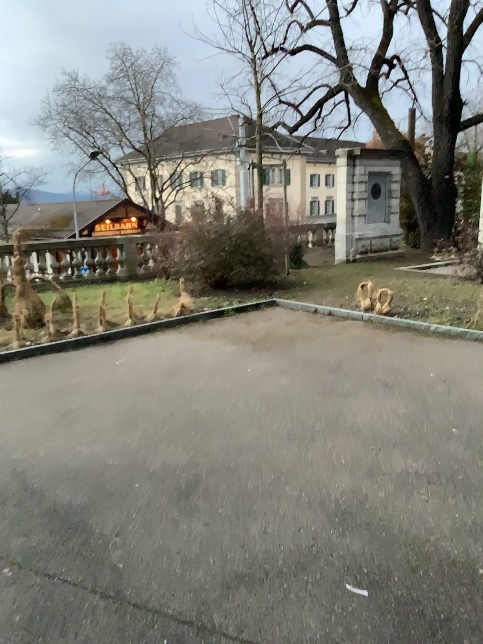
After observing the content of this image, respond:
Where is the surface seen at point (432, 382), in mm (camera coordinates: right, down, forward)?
(1600, 562, 4457)

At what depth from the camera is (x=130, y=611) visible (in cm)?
206

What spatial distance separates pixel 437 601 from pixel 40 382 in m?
3.86

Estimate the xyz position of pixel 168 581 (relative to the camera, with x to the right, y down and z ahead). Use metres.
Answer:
(-0.30, 1.10, 2.22)

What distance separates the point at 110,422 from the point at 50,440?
0.44 metres

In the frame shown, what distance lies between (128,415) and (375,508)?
6.72 feet

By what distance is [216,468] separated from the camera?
318 centimetres

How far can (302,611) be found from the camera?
203 cm

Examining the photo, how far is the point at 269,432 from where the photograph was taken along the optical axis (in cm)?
365

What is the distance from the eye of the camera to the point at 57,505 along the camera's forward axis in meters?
2.82

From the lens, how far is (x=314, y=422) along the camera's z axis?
3779mm

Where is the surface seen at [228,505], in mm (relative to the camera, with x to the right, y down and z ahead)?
(-60, 986, 2768)

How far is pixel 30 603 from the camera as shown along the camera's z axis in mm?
2117

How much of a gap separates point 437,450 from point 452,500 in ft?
1.89

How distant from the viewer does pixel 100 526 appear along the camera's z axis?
2.63 meters

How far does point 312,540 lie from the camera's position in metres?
2.45
